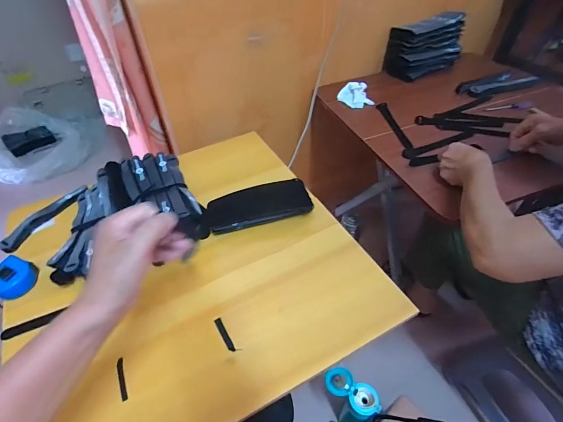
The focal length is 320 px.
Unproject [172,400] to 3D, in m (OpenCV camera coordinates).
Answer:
(-0.150, 0.261, 0.431)

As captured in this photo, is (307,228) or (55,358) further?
(307,228)

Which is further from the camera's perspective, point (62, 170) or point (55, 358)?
point (62, 170)

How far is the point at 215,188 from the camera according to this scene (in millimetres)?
721

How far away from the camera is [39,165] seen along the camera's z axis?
147.9cm

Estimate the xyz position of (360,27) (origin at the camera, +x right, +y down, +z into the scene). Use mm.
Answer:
(205, -481, 873)

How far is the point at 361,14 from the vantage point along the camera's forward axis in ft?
2.806

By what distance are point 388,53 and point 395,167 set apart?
454mm

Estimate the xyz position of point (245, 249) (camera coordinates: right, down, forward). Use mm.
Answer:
(-71, 76, 624)

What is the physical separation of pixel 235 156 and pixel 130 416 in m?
0.557

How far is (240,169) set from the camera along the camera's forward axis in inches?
29.98

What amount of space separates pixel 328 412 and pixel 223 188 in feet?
2.164

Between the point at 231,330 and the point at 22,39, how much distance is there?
184.7 cm

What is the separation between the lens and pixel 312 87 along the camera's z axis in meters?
0.928

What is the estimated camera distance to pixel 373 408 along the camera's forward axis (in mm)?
682

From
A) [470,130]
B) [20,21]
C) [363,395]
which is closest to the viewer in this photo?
[363,395]

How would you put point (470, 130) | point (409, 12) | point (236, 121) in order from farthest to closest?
1. point (409, 12)
2. point (236, 121)
3. point (470, 130)

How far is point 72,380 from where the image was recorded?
0.927ft

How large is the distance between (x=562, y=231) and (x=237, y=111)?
2.470 ft

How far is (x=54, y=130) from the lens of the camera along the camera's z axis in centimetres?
174.9

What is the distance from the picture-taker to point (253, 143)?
0.818 metres

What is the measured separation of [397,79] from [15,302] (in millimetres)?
1046

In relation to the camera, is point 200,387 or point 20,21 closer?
point 200,387
